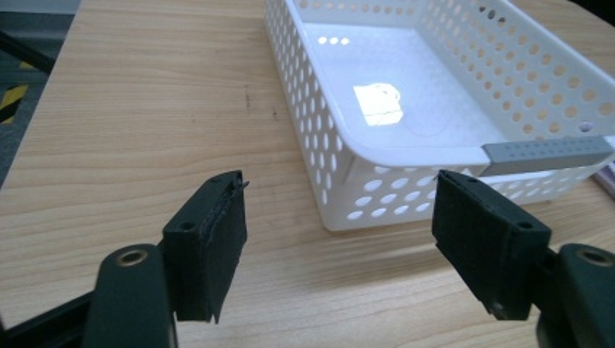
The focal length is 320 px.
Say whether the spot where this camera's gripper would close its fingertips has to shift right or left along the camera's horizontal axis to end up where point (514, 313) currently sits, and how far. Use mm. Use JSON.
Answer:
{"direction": "right", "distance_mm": 38}

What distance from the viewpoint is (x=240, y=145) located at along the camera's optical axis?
23.0 centimetres

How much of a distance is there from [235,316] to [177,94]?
0.181 metres

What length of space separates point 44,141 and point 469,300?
0.285 m

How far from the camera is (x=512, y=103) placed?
0.904 feet

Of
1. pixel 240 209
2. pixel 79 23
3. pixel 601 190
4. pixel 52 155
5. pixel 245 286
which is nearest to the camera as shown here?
pixel 240 209

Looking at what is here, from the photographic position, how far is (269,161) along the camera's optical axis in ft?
0.738

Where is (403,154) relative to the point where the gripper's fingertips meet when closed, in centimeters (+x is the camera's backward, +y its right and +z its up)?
(-2.1, 3.2, 1.6)

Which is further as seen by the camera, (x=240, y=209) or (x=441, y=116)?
(x=441, y=116)

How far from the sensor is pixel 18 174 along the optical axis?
187 millimetres

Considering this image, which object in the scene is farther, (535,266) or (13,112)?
(13,112)

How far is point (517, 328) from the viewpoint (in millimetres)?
175

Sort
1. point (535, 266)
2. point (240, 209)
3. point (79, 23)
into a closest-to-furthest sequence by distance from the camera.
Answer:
point (535, 266) → point (240, 209) → point (79, 23)

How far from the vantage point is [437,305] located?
177 mm

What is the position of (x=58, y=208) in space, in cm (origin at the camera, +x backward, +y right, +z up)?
(-17.8, -14.2, -1.9)

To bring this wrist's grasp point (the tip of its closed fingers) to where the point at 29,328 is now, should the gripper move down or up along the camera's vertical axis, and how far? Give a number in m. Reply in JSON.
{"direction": "down", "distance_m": 0.020}

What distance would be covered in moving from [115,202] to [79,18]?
230 millimetres

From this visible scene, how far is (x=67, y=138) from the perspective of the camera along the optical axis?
21.0cm

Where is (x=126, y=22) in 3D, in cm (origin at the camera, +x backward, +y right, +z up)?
(-31.0, -17.9, 15.1)

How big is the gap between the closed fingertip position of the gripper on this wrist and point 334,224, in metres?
0.075

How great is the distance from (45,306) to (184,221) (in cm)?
13.2

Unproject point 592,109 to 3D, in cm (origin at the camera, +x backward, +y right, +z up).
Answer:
(-21.8, 19.9, 4.5)

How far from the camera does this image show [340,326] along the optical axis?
16.2 cm

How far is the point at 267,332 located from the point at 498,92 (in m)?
0.284

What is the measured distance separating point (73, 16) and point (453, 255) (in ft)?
5.034

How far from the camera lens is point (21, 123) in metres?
0.949

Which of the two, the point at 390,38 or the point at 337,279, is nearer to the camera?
the point at 337,279
